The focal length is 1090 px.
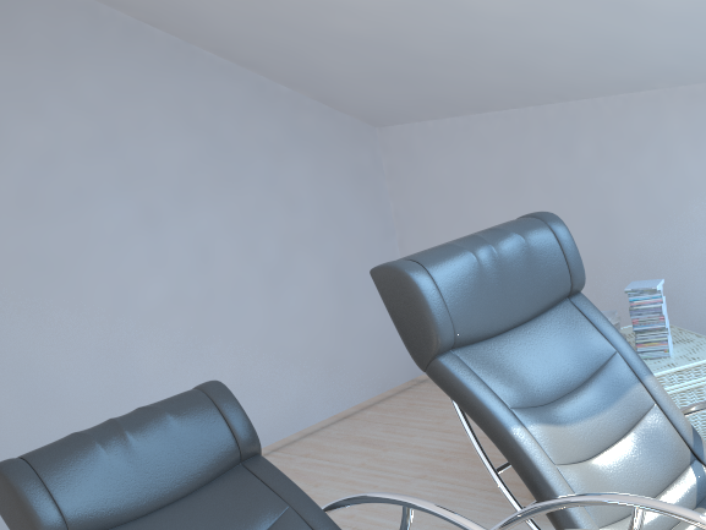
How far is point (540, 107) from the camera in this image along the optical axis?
526cm

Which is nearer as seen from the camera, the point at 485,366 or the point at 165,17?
the point at 485,366

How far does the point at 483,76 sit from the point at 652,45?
93cm

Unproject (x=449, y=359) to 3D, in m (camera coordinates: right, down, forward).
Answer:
(0.27, 0.27, 3.04)

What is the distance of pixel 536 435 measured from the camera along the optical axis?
296 centimetres

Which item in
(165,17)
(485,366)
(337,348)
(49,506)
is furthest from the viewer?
(337,348)

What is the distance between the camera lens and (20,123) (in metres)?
4.79

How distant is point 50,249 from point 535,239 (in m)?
2.41

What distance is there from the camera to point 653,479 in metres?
3.10

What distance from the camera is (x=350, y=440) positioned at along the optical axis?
558 centimetres

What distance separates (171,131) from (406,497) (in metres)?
2.89

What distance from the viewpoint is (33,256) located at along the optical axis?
15.8 ft

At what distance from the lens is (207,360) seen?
5394 mm

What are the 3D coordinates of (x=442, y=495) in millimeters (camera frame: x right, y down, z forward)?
(381, 983, 4596)

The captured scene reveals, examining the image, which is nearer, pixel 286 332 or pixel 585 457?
pixel 585 457

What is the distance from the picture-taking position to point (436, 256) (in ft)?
10.2

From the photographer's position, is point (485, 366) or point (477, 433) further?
point (477, 433)

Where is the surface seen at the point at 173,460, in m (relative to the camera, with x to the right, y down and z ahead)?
(-0.51, 0.56, 3.14)

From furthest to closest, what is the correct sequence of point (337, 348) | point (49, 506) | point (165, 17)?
point (337, 348)
point (165, 17)
point (49, 506)

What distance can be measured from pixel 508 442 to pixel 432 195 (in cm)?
315

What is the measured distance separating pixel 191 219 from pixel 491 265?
8.04ft

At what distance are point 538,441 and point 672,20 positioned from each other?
1.91 metres

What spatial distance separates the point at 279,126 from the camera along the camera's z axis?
5697mm
